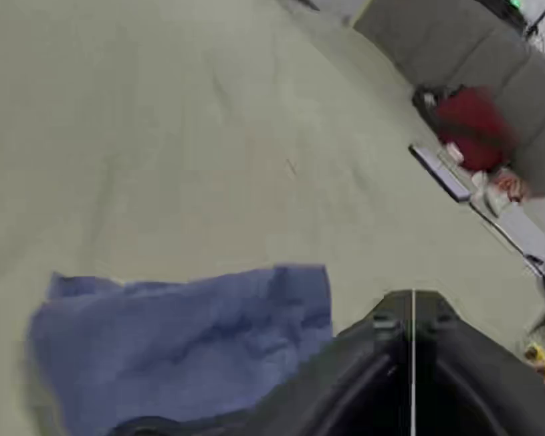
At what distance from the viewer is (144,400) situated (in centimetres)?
23.2

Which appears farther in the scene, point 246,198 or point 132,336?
point 246,198

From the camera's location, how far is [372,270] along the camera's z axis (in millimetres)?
438

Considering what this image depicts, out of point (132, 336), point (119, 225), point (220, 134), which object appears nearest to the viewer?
point (132, 336)

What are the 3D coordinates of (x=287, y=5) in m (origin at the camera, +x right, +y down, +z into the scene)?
(0.012, -0.640, 1.051)

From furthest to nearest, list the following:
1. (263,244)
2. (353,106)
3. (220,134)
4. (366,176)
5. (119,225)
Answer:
1. (353,106)
2. (366,176)
3. (220,134)
4. (263,244)
5. (119,225)

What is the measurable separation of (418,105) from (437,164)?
0.944 feet

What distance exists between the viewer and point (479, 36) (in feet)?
2.915

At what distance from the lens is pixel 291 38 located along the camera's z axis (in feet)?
2.782

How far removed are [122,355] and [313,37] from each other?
926mm

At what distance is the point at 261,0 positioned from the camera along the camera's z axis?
0.947 m

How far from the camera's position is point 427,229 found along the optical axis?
0.567 metres

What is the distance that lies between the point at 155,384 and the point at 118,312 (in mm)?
53

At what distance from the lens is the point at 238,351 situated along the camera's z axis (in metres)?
0.288

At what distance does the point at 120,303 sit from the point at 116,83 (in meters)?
0.270

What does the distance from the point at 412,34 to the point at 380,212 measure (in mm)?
848

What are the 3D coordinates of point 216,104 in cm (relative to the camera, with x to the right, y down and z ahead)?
(-8.0, -14.7, 50.5)

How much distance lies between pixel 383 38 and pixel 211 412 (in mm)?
1259

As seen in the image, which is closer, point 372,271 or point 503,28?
point 372,271

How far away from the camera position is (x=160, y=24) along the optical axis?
56.2 cm

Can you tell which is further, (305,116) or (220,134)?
(305,116)

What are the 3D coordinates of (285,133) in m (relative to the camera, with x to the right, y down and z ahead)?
(0.017, -0.121, 0.548)

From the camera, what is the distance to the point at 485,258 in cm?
58.9
